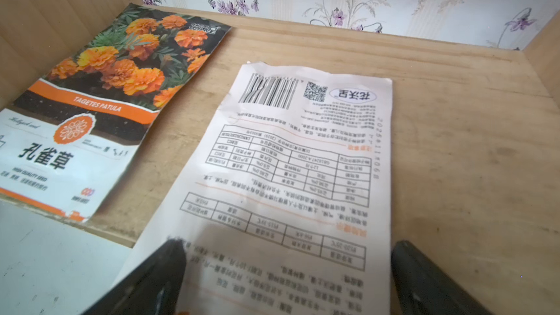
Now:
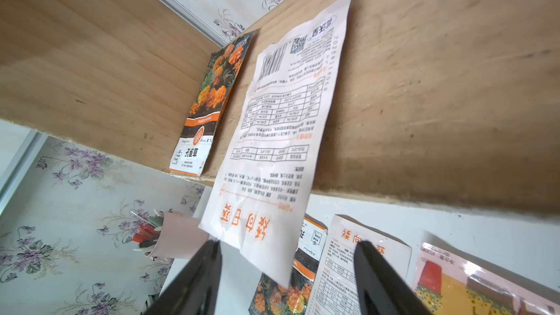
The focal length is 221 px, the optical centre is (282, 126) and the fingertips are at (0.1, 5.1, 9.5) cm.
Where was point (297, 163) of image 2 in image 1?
[345, 270]
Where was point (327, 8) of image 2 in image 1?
[356, 76]
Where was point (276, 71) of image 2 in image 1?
[283, 108]
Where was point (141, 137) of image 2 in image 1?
out of view
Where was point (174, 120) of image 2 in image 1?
[7, 72]
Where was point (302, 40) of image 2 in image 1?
[321, 91]
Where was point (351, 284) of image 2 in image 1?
out of view
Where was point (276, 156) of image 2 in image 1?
[292, 239]
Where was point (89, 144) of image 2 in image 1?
out of view
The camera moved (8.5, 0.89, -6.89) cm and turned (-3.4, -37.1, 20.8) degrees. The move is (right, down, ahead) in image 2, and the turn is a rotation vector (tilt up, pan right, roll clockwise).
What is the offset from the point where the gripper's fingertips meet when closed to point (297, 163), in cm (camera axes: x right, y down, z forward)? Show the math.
Same point in image 1: (345, 270)
Lens distortion: small
Without the rotation = (345, 270) rotated by (3.4, 37.1, -20.8) degrees = (663, 259)
Disparity in x = 663 - 297 = 366 px
Pixels from centre = 663 - 282 = 381 px
Depth = (focal length · move right - pixels from centre · move ahead) / disparity = (221 · 8.5 - 381 · (-6.89)) / 366 = (1878.5 - (-2625.09)) / 366 = 4503.59 / 366 = 12.3 cm
Right of the camera ≈ 0.8 cm
Down from the camera ≈ 1.9 cm
Offset = (right, down, depth) - fingertips = (0.8, 1.9, 12.3) - (0.1, 5.1, 9.5) = (0.7, -3.2, 2.8) cm
Is that point where the fingertips would close? no
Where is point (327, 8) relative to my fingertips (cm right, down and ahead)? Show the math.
Same point in image 1: (356, 76)
Lens distortion: small
Without the rotation = (356, 76) rotated by (3.4, 37.1, -20.8) degrees = (552, -49)
Disparity in x = 552 - 327 = 225 px
Pixels from centre = 552 - 282 = 270 px
Depth = (focal length · move right - pixels from centre · move ahead) / disparity = (221 · 8.5 - 270 · (-6.89)) / 225 = (1878.5 - (-1860.3)) / 225 = 3738.8 / 225 = 16.6 cm
Right of the camera ≈ 3.4 cm
Down from the camera ≈ -8.3 cm
Offset = (right, down, depth) - fingertips = (3.4, -8.3, 16.6) - (0.1, 5.1, 9.5) = (3.3, -13.4, 7.1) cm
Is that point where the fingertips would close? no
